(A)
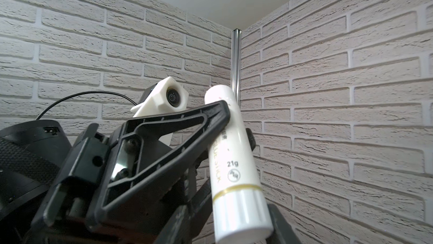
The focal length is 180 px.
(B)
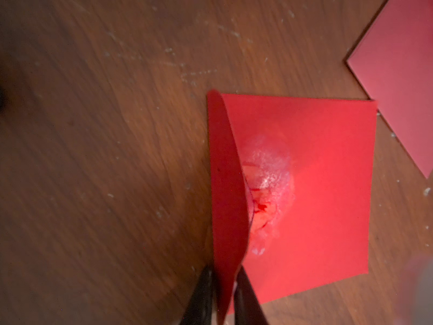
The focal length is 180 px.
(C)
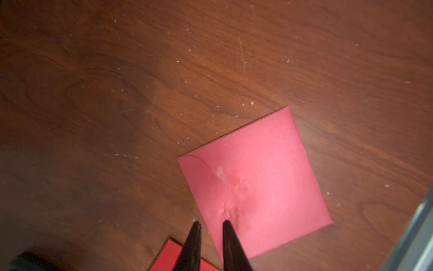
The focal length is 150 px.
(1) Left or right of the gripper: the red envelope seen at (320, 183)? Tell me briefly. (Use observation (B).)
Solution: To grasp the red envelope seen at (320, 183), the jaws have to slide right.
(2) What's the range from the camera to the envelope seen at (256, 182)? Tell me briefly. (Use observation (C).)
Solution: The z-distance from the camera to the envelope seen at (256, 182) is 14.0 cm.
